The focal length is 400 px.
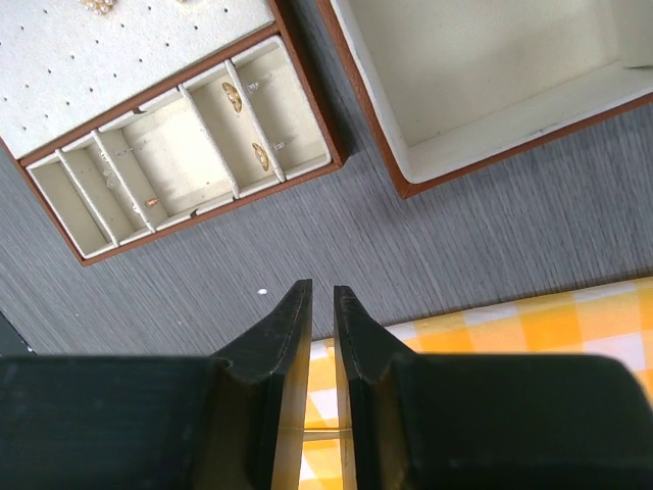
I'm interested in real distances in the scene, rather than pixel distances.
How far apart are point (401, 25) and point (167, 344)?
22.8 centimetres

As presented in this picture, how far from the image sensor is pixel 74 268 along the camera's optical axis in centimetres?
24.9

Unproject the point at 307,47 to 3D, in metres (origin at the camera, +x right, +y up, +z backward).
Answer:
(-0.009, 0.086, -0.174)

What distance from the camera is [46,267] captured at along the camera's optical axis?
25.3cm

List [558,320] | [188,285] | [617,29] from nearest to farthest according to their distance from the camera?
1. [617,29]
2. [558,320]
3. [188,285]

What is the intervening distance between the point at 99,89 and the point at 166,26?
4.4 centimetres

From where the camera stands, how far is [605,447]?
1.17 inches

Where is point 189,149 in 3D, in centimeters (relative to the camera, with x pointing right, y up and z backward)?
(-7.0, 4.8, -20.0)

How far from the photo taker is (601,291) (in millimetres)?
191

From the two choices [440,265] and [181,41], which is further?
[440,265]

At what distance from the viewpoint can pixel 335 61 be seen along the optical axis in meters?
0.17

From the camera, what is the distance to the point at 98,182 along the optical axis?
0.21 metres

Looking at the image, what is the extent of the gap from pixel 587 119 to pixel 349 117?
9.7cm

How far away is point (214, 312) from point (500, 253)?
16.5 cm

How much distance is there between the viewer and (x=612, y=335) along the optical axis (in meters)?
0.20

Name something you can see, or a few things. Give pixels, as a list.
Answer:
- fine chain (124, 152)
- tray (306, 123)

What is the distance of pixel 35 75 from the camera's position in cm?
17.8

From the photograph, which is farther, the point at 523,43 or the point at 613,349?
the point at 613,349
